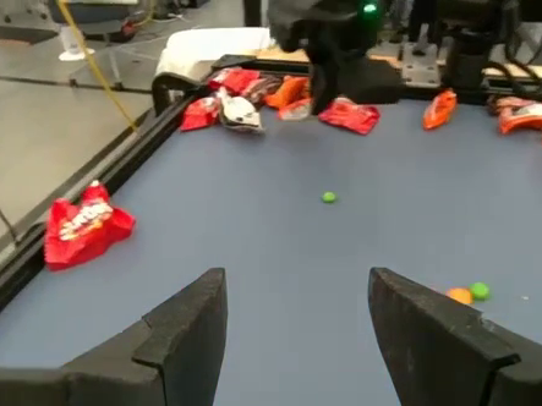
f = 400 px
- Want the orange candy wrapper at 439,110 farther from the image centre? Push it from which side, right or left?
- Left.
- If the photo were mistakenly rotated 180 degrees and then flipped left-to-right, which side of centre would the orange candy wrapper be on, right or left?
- Right.
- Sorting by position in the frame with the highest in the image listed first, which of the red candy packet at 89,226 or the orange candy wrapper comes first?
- The orange candy wrapper.
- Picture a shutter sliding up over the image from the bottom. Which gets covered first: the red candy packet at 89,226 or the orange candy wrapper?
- The red candy packet.
